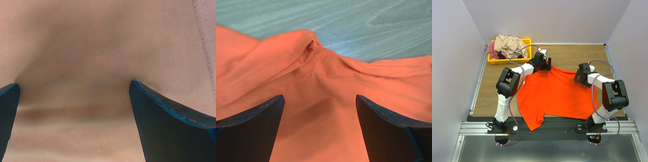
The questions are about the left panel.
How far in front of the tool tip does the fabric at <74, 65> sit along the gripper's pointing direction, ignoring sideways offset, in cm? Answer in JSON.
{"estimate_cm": 1.2}
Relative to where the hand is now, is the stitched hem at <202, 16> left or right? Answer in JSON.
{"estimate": "right"}
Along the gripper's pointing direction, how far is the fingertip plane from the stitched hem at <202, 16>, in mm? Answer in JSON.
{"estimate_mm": 31}
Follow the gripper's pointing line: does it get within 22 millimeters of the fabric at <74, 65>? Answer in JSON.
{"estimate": true}
